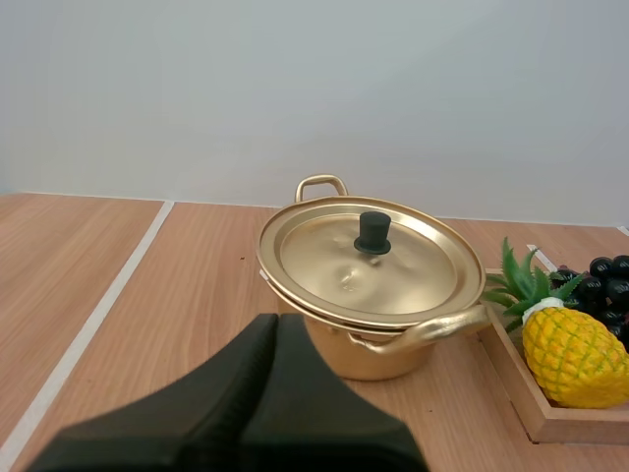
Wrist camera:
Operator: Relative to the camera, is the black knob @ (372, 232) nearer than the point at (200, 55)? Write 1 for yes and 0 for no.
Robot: 1
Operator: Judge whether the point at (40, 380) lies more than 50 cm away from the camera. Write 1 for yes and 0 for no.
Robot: 0
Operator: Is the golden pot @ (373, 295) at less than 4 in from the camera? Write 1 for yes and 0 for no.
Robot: 0
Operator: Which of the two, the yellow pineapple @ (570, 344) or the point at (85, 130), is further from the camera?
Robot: point at (85, 130)
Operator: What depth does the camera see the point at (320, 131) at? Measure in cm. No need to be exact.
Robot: 45
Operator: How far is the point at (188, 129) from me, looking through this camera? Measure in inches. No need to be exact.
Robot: 17
